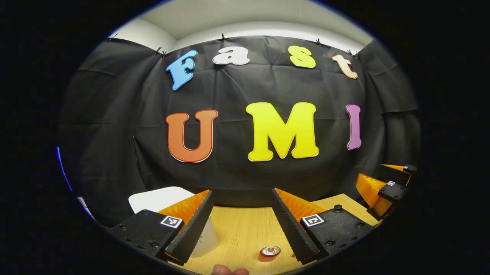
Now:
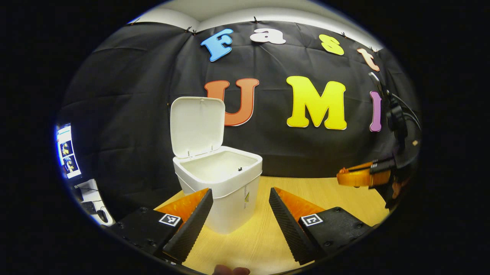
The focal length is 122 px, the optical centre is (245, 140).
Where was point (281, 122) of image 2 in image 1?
[242, 157]
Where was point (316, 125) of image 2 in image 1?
[282, 156]
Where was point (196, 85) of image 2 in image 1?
[159, 117]
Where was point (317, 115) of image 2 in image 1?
[282, 145]
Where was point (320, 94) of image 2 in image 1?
[285, 121]
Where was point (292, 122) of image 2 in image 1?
[254, 156]
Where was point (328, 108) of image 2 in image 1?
[295, 135]
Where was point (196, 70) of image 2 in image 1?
[159, 100]
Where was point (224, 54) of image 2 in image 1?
[185, 82]
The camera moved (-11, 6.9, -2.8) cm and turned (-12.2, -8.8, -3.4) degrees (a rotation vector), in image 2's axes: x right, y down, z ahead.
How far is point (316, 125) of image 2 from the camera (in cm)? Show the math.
Match in image 1: (282, 156)
Lens distortion: too large to triangulate
Depth ≈ 53.2 cm
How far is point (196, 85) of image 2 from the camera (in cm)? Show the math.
Match in image 1: (159, 117)
Lens distortion: too large to triangulate
Depth ≈ 63.7 cm
